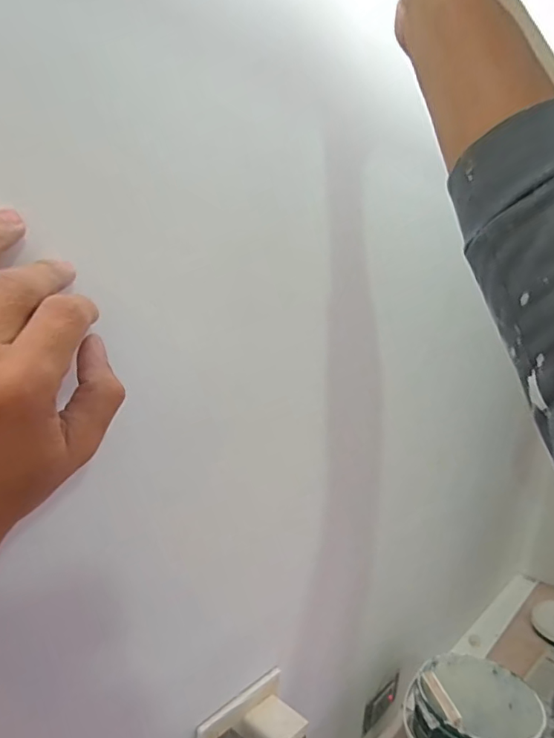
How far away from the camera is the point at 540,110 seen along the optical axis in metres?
0.298

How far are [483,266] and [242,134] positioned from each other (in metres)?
0.202

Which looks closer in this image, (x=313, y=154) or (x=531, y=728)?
(x=313, y=154)

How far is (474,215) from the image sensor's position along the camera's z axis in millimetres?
320

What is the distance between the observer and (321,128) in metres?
0.437

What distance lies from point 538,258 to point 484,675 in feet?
2.404

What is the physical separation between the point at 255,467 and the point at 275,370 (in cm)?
10.3

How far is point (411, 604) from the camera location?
2.702ft

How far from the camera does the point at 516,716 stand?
2.203 ft

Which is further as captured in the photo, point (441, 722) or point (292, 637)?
point (441, 722)

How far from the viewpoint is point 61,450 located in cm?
22.5

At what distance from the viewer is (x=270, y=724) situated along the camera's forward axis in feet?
1.450

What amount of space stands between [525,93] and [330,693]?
0.708 meters

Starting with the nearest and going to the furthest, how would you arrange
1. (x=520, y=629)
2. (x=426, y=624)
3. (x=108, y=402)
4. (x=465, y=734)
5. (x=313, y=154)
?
(x=108, y=402), (x=313, y=154), (x=465, y=734), (x=426, y=624), (x=520, y=629)

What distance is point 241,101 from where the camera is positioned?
384 millimetres

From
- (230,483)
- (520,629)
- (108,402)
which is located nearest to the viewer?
(108,402)

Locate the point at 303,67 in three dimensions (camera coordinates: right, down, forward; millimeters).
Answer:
(20, -216, 409)

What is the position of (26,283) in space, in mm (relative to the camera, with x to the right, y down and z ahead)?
(-112, -35, 228)

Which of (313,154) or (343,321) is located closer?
(313,154)

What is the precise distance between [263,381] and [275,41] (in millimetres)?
247

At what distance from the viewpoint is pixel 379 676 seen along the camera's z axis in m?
0.764

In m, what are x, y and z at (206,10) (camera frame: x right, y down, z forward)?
(-0.044, -0.217, 0.351)

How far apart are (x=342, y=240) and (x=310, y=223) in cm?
4.7
